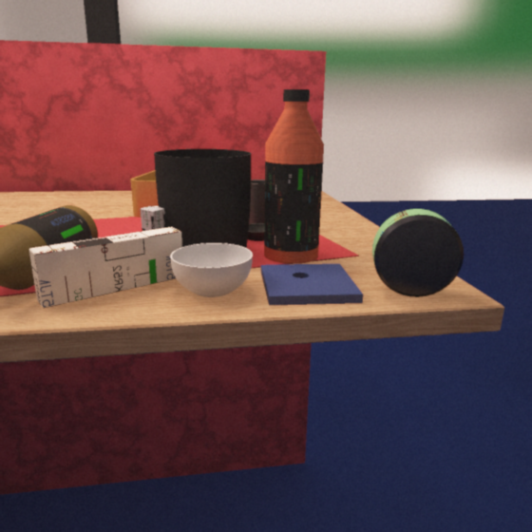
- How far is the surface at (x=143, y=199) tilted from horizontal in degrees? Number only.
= 90
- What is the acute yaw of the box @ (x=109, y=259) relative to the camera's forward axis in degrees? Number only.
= 52
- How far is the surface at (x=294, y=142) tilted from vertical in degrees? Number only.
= 27
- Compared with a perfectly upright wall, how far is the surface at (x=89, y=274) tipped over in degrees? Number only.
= 0
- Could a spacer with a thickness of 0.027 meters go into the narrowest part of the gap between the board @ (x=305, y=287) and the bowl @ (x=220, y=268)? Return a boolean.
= false
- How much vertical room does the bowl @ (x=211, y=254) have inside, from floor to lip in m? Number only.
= 0.036
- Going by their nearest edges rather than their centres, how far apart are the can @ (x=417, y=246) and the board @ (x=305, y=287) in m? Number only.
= 0.024
